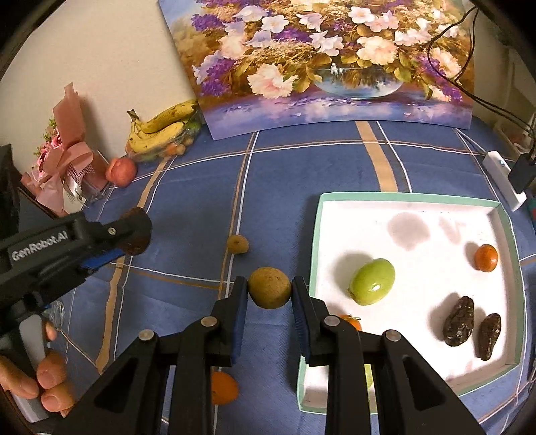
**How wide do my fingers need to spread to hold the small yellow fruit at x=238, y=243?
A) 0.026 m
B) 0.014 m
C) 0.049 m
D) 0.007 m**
A) 0.026 m

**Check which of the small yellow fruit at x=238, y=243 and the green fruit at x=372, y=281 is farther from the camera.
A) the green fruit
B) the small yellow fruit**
B) the small yellow fruit

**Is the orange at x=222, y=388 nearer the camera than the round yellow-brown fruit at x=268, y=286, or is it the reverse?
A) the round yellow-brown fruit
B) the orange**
A) the round yellow-brown fruit

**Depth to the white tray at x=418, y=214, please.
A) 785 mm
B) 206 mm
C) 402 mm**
B) 206 mm

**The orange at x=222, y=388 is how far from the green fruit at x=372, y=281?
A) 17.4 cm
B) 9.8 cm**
A) 17.4 cm

